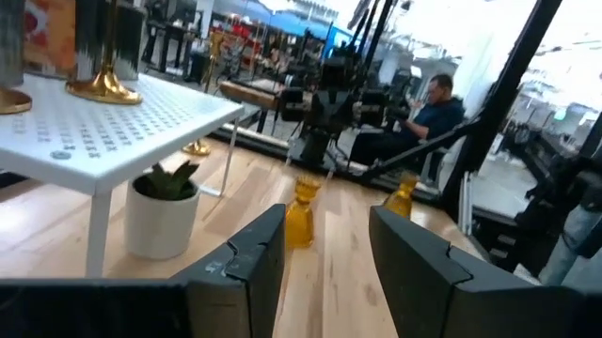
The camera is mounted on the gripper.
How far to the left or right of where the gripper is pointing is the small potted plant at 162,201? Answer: Lining my fingers up with the small potted plant at 162,201 takes a sideways move of 16 centimetres to the left.
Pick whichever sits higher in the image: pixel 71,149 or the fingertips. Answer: Pixel 71,149 is higher in the image.
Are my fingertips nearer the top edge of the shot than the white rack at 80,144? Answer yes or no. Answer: No.
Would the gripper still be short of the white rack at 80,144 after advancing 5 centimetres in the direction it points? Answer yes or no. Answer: yes
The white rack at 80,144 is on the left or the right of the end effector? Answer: To reach the white rack at 80,144, the hand has to go left.
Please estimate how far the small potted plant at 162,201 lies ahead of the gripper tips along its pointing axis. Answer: Along the tool axis, the small potted plant at 162,201 sits beyond the tool tip by 19 centimetres.
